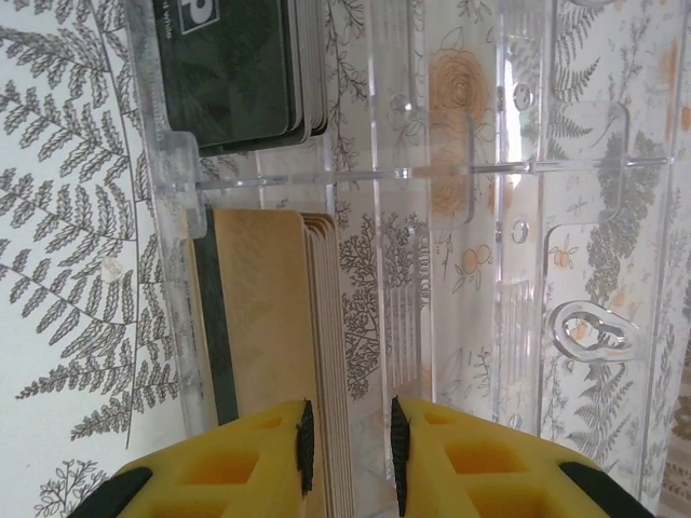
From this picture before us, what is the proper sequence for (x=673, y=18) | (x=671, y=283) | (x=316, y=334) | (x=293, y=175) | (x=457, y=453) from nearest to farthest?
(x=457, y=453) < (x=316, y=334) < (x=293, y=175) < (x=673, y=18) < (x=671, y=283)

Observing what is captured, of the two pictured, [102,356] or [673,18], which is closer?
[102,356]

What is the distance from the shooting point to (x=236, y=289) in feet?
0.40

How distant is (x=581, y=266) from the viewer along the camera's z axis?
0.28 m

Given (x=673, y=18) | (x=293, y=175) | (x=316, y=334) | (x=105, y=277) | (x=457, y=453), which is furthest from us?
(x=673, y=18)

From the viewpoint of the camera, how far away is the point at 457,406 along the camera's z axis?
0.22 metres

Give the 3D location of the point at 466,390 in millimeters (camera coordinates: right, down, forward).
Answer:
(64, 71, 227)

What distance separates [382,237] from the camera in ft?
0.59

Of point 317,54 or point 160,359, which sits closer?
point 317,54

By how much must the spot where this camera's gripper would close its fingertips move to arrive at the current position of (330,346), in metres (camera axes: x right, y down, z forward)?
(-0.006, -0.014, 0.010)

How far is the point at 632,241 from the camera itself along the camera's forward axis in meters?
0.32

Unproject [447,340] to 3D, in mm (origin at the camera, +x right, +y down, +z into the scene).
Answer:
(50, 41, 212)

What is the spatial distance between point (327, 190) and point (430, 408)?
0.10 metres

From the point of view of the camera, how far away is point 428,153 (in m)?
0.19

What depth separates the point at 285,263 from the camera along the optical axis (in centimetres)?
10.4

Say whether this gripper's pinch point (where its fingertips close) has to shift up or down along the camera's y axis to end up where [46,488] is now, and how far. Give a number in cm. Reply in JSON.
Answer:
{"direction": "down", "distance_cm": 3.1}

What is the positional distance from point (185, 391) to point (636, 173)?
33.4 centimetres

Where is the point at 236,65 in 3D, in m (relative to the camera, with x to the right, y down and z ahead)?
(-0.026, -0.044, 0.096)

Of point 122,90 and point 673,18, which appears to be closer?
point 122,90

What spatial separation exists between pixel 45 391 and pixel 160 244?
0.05m

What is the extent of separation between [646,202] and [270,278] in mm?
334

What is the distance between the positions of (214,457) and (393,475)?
15.8 cm

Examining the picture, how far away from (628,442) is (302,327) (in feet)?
1.32

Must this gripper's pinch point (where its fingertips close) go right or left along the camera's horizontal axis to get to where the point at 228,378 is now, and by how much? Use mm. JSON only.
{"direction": "left", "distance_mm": 39}

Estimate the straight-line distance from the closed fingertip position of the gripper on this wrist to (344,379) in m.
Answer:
0.01

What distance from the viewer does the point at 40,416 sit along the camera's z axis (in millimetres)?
118

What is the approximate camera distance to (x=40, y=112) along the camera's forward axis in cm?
10.9
